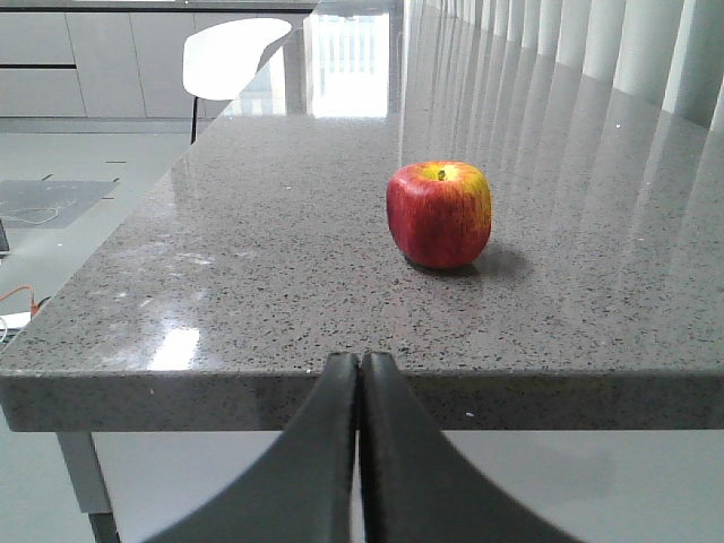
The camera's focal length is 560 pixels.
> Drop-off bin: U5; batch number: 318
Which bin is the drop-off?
Bin U5
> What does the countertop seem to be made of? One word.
Granite
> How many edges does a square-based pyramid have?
Eight edges
> The point at <277, 360> — depth? Round it.
It's about 29 centimeters away.
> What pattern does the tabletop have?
It has a fine speckled pattern in grey, black and white.
> How far from the camera would you say the apple at <440, 214> is? Round it.
Close to 35 centimeters.
> What is the Euclidean distance between the apple at <440, 214> and the point at <376, 298>? Round it.
I'd say 7 centimeters.
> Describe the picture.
A red and yellow apple sits on a shiny speckled grey countertop, with a dark gripper at the bottom edge and a white chair in the background.
